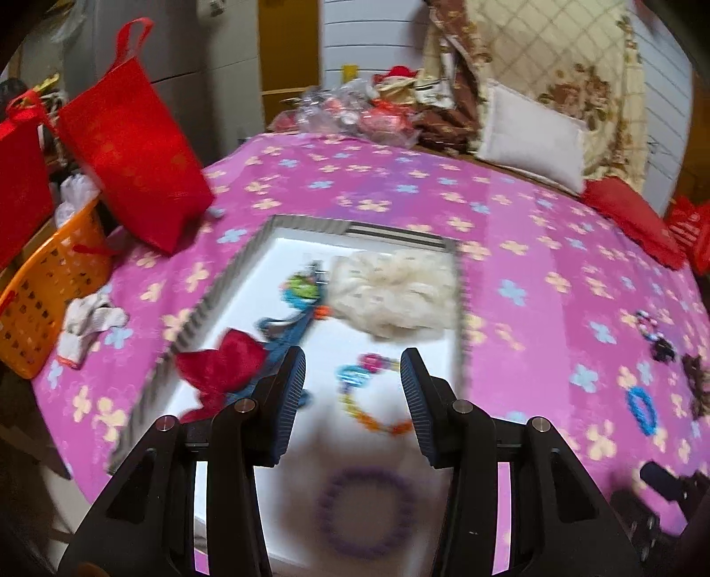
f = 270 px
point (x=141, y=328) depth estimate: 23.3 cm
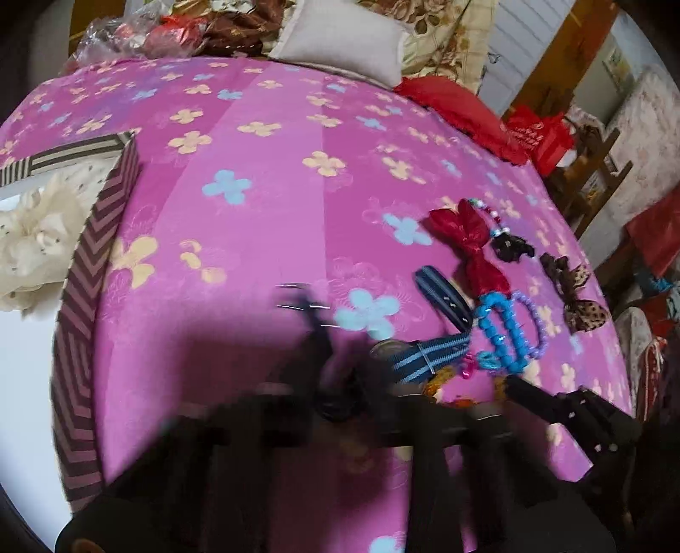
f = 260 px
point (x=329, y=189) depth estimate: 20.2 cm
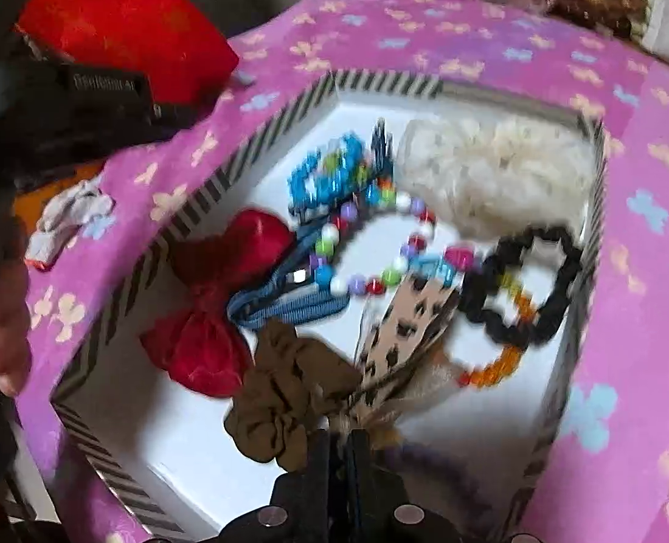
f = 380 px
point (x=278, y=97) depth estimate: 36.5 cm
